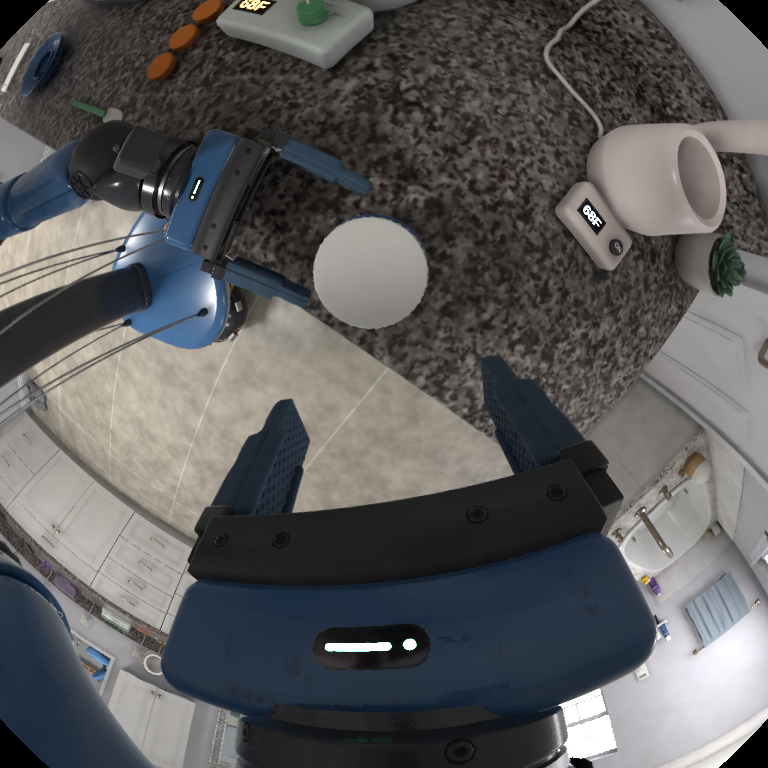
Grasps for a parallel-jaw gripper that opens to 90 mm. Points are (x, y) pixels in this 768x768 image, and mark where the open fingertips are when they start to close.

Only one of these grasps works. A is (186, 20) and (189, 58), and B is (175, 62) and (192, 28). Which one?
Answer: A

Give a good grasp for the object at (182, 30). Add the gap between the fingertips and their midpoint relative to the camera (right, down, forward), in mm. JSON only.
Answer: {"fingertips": [[170, 32], [202, 47]], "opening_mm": 81, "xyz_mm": [-228, -398, 130]}

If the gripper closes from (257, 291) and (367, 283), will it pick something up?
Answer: No

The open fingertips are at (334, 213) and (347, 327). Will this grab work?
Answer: Yes

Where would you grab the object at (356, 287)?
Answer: [[311, 250], [432, 290]]

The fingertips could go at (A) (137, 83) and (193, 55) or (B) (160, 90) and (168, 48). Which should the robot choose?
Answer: A

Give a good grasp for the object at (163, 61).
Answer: [[138, 80], [192, 56]]

